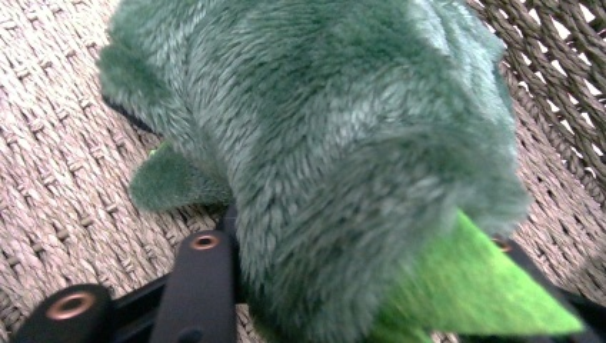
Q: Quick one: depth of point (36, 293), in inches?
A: 5.1 inches
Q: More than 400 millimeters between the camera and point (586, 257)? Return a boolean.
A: false
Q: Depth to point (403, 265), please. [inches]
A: 2.3 inches
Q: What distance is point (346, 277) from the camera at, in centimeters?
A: 6.1 centimeters
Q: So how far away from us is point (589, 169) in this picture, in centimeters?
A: 15.7 centimeters
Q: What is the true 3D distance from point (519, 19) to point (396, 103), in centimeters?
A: 12.8 centimeters
